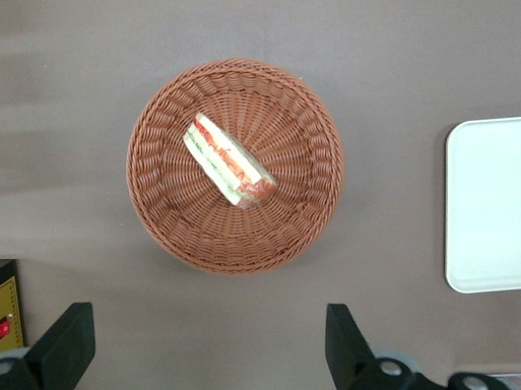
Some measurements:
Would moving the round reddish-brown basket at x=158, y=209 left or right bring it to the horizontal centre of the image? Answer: Right.
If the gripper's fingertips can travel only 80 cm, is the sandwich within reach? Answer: Yep.
